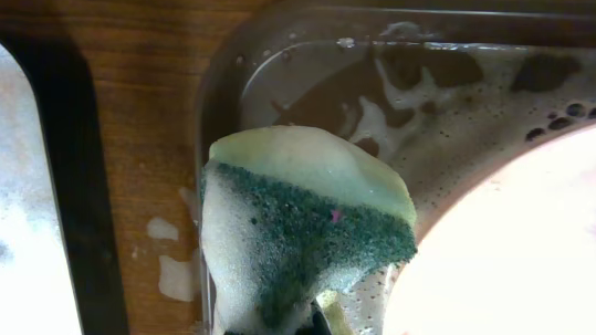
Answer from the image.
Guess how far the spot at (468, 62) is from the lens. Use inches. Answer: 5.4 inches.
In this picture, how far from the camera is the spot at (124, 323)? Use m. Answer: 0.186 meters.
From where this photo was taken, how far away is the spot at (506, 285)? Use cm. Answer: 15.7 centimeters.
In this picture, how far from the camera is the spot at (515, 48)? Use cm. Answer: 13.4 centimeters.
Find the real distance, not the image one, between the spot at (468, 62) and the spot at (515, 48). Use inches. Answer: 0.7 inches.
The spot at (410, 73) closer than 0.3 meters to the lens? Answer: Yes.
